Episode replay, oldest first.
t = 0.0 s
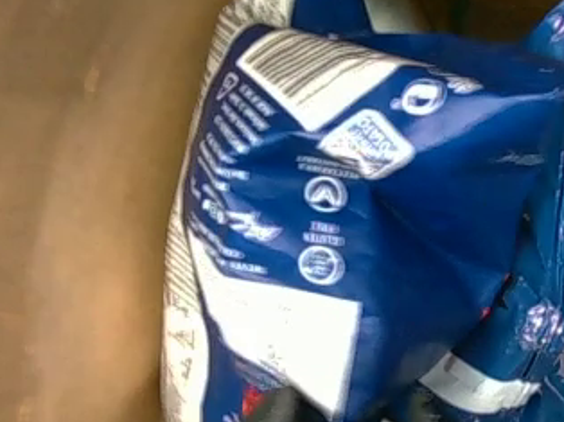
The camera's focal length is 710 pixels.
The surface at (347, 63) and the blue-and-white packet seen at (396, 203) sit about 2.8cm from each other.
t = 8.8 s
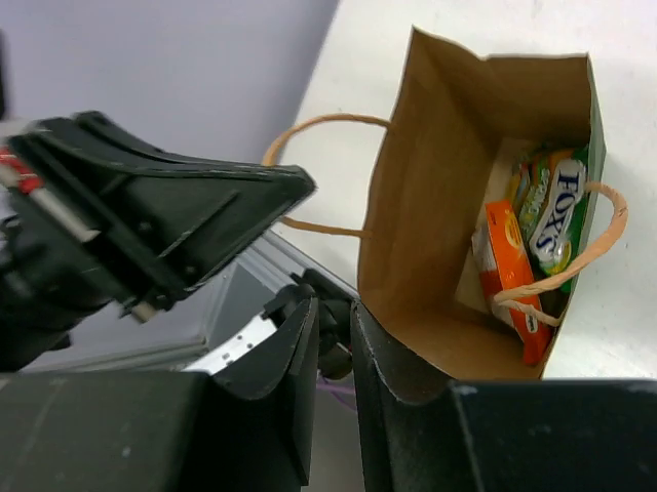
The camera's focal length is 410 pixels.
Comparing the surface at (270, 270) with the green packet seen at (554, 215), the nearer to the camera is the green packet seen at (554, 215).
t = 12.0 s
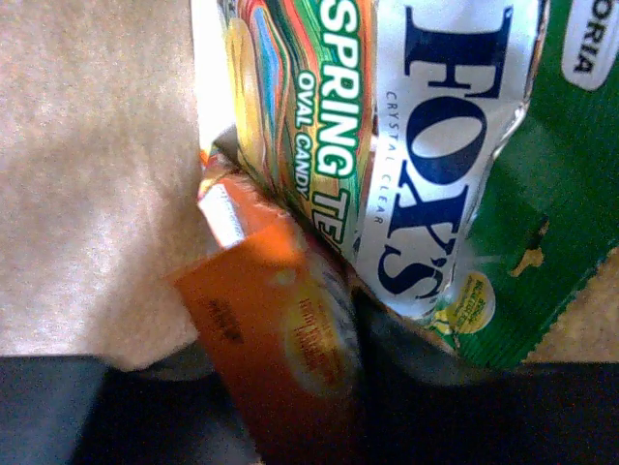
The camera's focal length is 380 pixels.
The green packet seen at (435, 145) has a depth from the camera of 9.1cm.
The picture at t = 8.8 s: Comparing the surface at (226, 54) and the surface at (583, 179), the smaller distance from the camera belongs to the surface at (583, 179).
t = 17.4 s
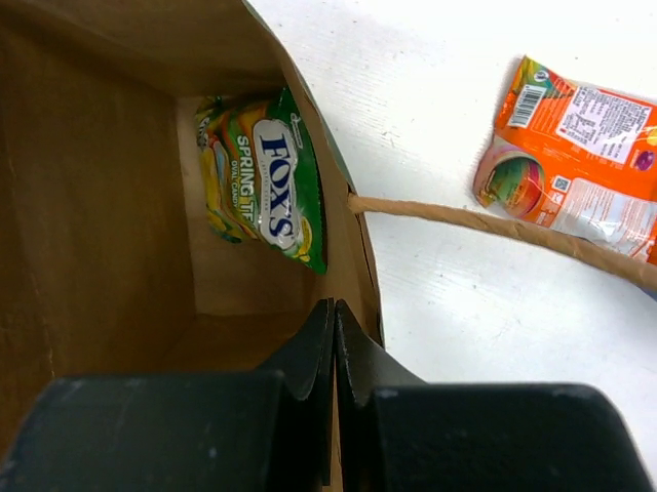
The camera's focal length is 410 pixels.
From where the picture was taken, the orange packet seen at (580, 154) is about 31.9cm away.
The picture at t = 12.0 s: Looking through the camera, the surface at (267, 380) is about 7.3cm away.
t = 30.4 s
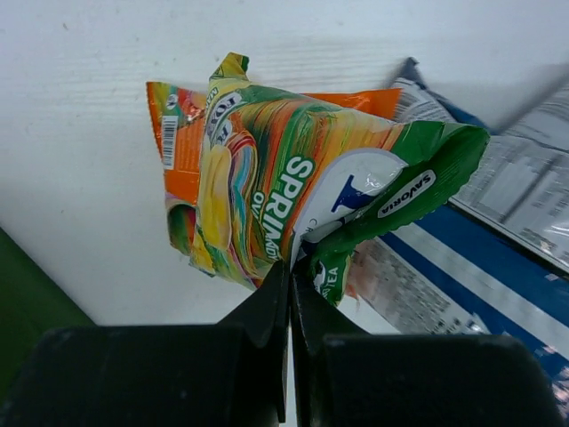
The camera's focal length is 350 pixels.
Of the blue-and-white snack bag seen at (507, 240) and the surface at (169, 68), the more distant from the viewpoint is the surface at (169, 68).
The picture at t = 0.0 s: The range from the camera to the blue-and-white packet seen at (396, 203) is 13.6cm.
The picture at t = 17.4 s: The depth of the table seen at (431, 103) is 35.7cm.
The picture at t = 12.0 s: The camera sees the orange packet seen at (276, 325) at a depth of 7.4cm.
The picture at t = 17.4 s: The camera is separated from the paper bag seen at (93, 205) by 23.1cm.
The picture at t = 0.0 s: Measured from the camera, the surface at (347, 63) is 13.8cm away.
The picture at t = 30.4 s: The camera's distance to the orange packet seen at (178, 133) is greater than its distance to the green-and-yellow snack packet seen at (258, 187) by 9.5cm.
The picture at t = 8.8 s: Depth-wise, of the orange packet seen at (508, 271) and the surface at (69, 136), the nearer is the surface at (69, 136).
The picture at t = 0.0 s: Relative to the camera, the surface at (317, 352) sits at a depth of 13.7cm.
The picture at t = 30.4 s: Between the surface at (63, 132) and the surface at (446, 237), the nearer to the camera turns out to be the surface at (446, 237).
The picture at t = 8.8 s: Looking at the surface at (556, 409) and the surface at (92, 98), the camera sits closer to the surface at (556, 409).
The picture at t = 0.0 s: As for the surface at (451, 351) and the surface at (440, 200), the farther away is the surface at (451, 351).
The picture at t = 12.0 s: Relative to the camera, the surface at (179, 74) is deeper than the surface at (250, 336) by 10.1cm.
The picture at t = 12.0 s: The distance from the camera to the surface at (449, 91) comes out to 8.5cm.
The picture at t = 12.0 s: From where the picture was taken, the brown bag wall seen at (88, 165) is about 20.7cm away.
